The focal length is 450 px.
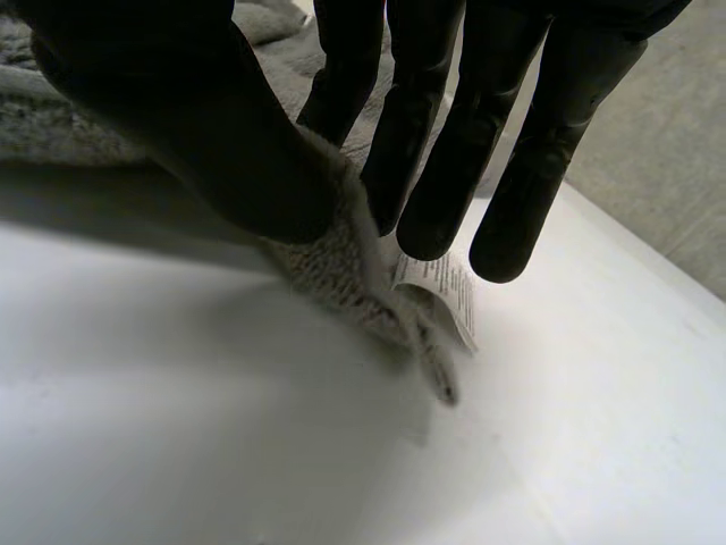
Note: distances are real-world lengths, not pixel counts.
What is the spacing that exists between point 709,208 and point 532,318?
47.7 cm

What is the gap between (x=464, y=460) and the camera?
0.432 ft

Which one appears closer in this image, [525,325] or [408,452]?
[408,452]

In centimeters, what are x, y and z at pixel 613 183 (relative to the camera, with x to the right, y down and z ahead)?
(35.7, -12.0, 62.3)

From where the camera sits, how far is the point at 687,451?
18.3 centimetres

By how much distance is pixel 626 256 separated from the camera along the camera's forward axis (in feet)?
1.435

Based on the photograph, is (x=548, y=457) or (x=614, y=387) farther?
(x=614, y=387)

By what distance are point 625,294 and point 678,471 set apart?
182mm

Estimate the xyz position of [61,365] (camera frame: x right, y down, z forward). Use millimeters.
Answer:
(-78, 25, 116)

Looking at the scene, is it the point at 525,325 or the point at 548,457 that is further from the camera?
the point at 525,325

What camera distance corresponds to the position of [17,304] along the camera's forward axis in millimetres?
126

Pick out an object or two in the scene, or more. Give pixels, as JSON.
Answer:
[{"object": "white label", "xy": [441, 287]}, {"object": "towel", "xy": [329, 266]}]

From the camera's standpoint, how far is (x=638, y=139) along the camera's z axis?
0.599 metres

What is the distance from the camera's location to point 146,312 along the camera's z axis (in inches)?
5.39

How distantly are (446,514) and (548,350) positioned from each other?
0.351ft

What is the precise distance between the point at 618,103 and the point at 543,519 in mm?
660

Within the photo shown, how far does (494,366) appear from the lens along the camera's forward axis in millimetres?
172

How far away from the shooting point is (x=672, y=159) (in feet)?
1.863
